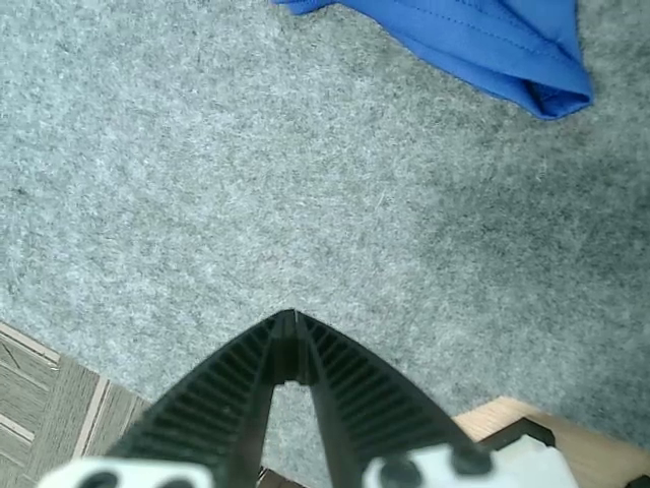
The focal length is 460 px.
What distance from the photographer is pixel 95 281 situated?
252mm

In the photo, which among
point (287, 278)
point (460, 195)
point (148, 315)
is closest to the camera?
point (460, 195)

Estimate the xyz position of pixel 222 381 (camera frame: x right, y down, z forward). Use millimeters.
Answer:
(-22, 29, 99)

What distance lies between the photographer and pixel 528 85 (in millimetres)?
177

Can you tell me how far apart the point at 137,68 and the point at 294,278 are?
5.13 inches

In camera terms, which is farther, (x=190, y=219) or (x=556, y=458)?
(x=190, y=219)

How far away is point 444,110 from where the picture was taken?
0.198 metres

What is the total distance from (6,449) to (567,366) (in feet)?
4.595

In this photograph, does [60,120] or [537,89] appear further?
[60,120]

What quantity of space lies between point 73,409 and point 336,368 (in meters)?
1.211

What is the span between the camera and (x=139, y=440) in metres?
0.082

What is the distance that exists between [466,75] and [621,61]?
0.063m

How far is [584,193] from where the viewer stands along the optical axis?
7.48 inches

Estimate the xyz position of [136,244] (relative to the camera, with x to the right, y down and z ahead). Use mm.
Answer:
(-99, 0, 243)

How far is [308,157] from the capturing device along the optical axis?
215 mm

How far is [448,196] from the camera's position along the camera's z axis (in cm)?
20.3

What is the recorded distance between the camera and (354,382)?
0.322ft

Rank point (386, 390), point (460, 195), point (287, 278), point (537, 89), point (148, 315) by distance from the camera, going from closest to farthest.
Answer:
point (386, 390) → point (537, 89) → point (460, 195) → point (287, 278) → point (148, 315)

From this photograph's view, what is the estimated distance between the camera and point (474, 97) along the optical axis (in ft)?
0.640

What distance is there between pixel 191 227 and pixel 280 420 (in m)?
0.109

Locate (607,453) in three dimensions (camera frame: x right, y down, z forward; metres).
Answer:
(0.127, 0.093, 0.203)

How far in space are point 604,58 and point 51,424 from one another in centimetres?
131.0

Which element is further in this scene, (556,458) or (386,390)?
(556,458)
